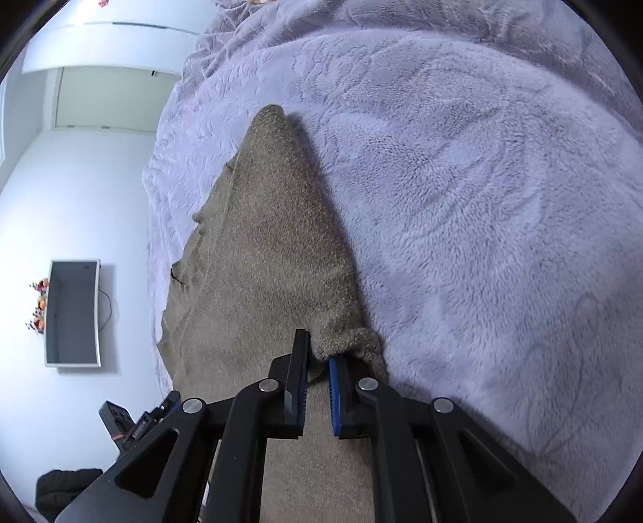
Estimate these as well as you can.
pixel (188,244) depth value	11.8 inches
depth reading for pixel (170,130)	19.8 inches
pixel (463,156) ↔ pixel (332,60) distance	4.4 inches
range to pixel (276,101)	6.3 inches
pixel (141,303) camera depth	52.8 inches
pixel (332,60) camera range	4.4 inches
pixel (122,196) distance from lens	62.0 inches
